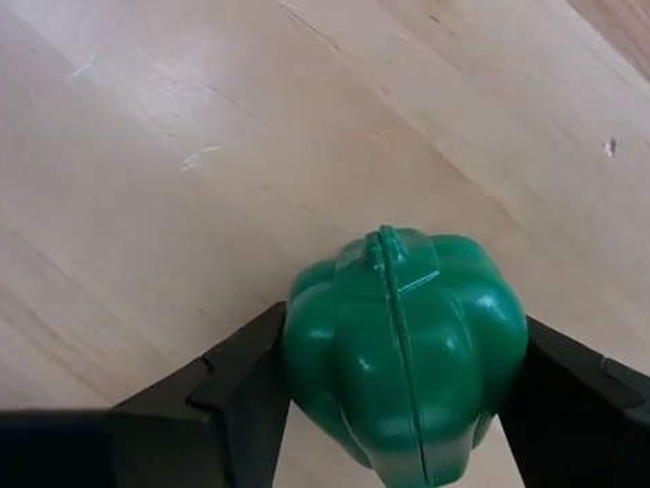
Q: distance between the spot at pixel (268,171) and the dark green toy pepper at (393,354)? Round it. ~0.06 m
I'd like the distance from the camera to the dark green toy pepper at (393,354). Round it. Roughly 0.07 m from the viewpoint.
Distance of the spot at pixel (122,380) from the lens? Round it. Depth: 0.13 m.
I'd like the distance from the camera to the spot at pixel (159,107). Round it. It's 0.11 m away.
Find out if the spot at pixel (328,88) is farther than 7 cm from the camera yes
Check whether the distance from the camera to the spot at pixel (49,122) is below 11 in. yes
